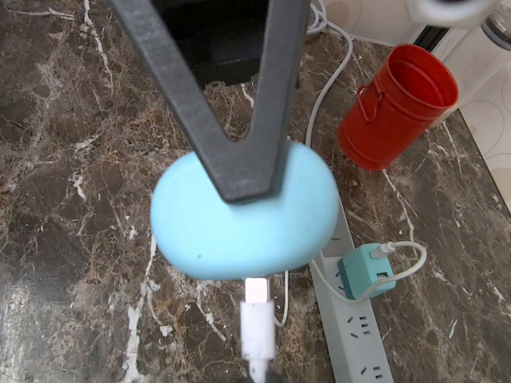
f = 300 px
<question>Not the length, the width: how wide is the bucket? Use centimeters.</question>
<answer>Around 8.3 cm, I'd say.</answer>
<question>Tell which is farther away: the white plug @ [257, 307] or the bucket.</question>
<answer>The bucket, it's more distant.</answer>
